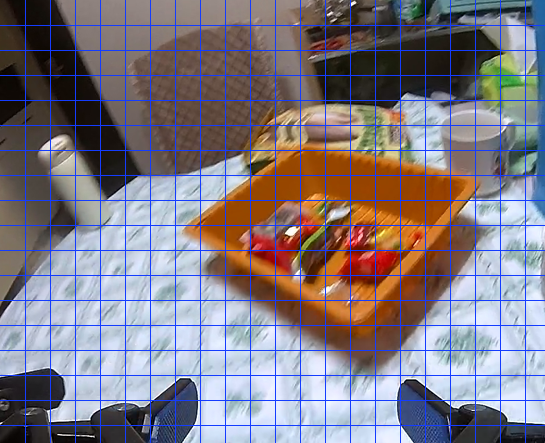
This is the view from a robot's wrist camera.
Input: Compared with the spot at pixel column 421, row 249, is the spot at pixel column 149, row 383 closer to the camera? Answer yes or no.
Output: No
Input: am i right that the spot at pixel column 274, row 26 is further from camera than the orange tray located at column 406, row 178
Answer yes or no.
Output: Yes
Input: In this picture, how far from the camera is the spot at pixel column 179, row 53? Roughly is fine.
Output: The depth is 122 centimetres.
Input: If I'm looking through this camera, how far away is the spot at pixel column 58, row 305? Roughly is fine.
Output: Roughly 59 centimetres.
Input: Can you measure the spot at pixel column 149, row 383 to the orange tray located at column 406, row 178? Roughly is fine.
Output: Somewhere around 36 centimetres.
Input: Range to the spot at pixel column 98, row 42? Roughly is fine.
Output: It's about 137 centimetres away.
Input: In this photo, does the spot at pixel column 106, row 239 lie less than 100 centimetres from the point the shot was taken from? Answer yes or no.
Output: Yes
